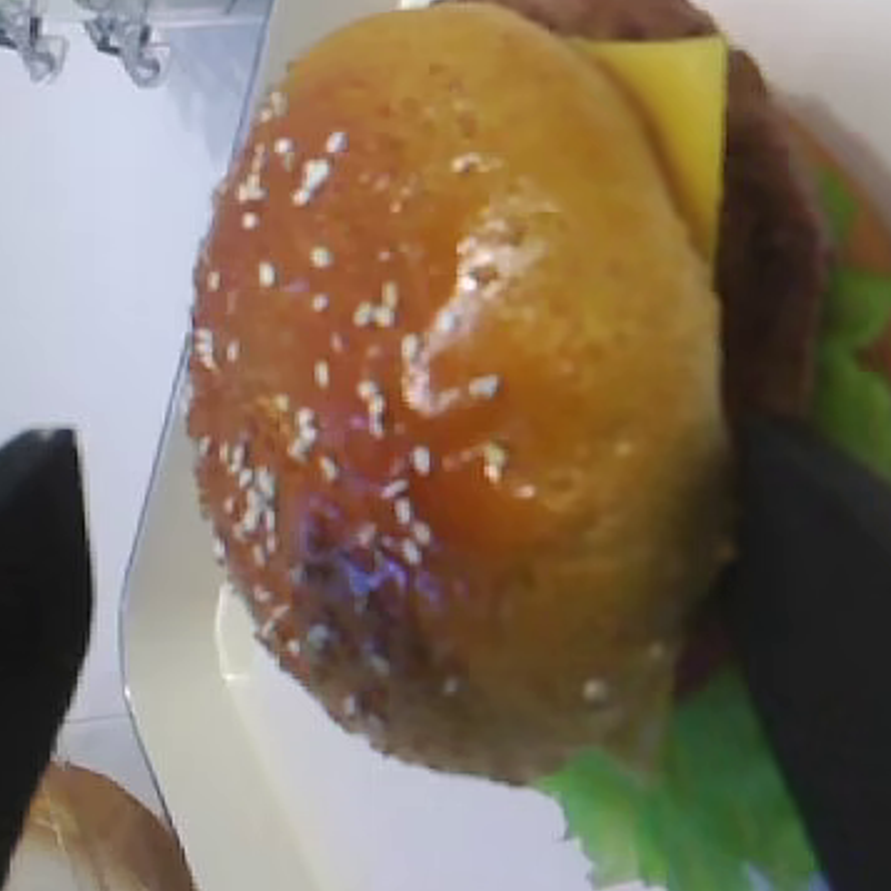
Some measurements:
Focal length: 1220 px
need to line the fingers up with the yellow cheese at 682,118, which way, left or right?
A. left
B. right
B
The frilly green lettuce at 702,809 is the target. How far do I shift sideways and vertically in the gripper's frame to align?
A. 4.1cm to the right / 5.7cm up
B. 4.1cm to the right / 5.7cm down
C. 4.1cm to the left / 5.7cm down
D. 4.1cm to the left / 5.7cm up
B
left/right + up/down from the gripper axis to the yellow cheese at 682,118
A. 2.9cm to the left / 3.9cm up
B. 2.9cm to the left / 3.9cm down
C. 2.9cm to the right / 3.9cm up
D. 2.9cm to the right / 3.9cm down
C
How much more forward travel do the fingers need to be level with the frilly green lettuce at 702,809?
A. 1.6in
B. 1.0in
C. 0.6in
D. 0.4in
B
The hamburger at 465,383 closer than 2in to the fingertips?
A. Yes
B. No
A
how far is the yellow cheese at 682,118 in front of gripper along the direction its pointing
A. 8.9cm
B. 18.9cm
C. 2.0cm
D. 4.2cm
C
